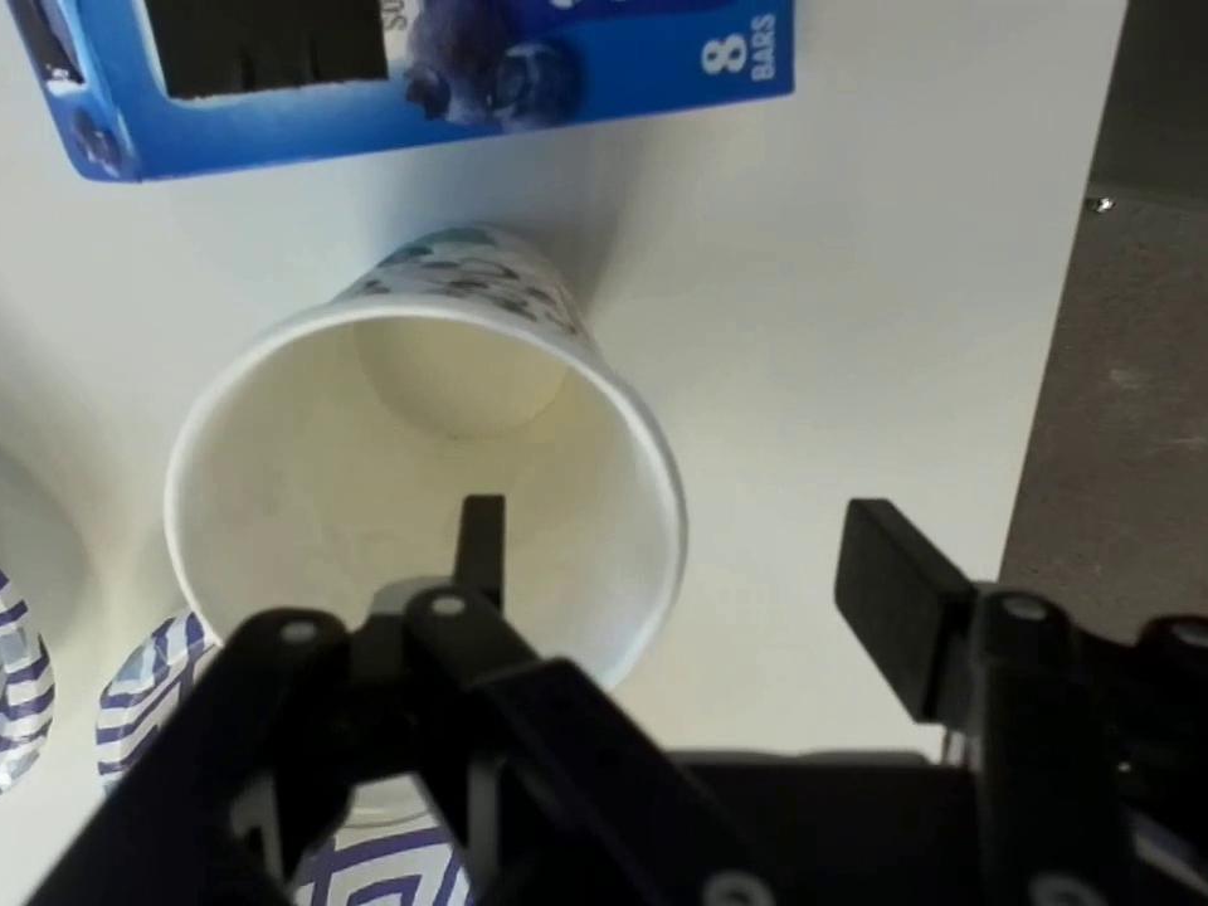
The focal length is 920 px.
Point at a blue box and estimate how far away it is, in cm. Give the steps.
Pixel: (497, 67)
Endpoints: (44, 90), (790, 90)
Size in pixels = 790 - 44 = 746 px
True size ≈ 16.1 cm
Depth = focal length · true size / size in pixels = 920 · 16.1 / 746 = 19.9 cm
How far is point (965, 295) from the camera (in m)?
0.25
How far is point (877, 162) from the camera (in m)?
0.24
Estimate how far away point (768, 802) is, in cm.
9.0
